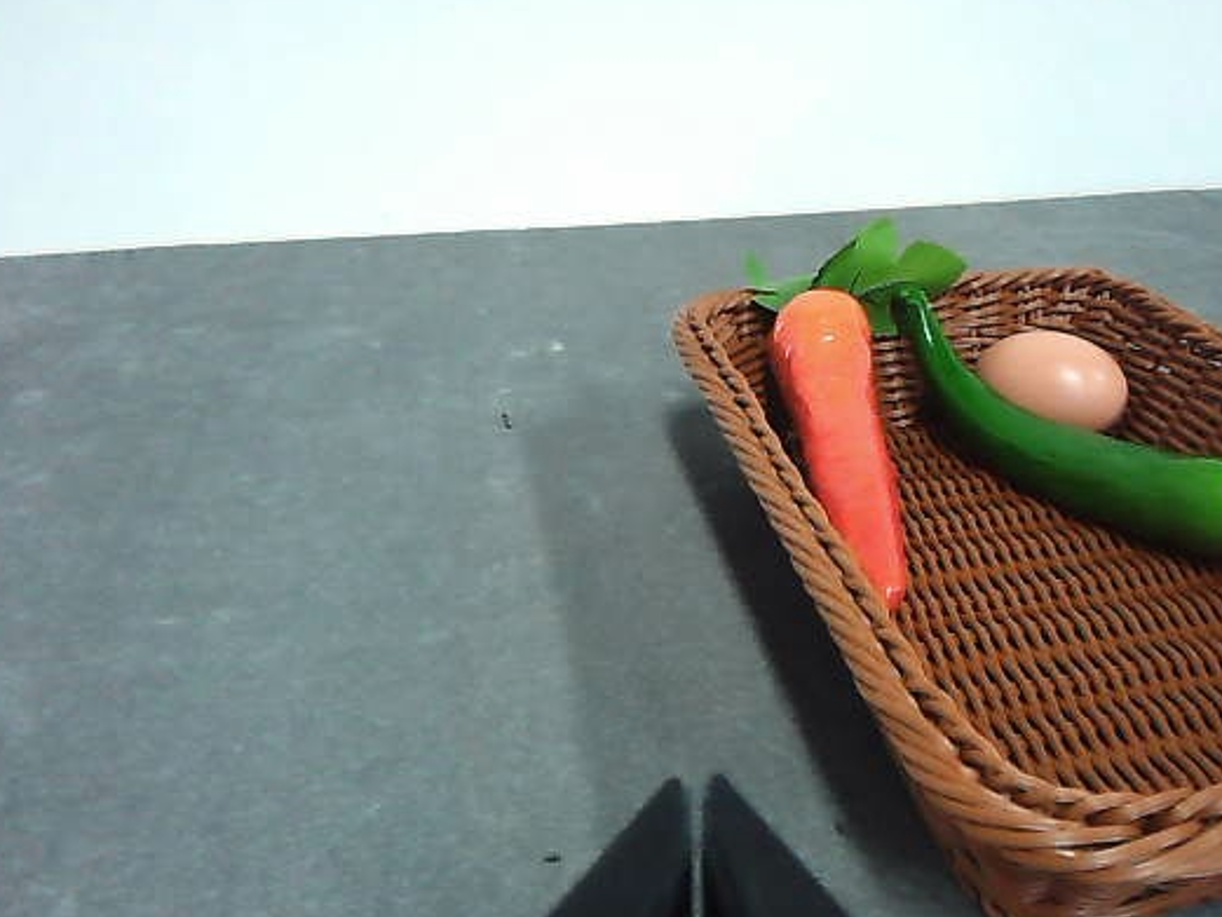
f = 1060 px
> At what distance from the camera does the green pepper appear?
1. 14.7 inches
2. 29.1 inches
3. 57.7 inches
1
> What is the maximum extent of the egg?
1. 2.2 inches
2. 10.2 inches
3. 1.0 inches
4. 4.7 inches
1
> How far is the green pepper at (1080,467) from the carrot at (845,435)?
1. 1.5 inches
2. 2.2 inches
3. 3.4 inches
3
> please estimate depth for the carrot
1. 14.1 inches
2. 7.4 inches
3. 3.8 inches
1
